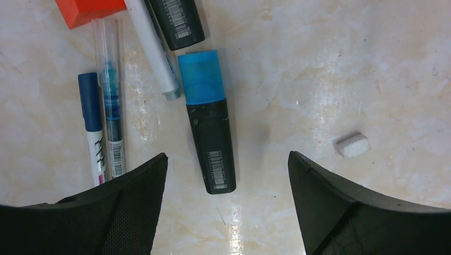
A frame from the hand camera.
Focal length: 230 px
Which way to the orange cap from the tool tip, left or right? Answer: left
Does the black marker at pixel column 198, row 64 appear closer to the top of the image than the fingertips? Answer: yes
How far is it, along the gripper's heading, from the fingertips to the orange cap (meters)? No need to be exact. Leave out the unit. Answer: 0.05
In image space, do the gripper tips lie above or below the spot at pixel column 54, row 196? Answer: above
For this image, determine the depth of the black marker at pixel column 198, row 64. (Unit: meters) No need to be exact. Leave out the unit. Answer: 0.14
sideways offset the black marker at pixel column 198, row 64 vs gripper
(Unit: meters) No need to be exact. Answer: left by 0.02
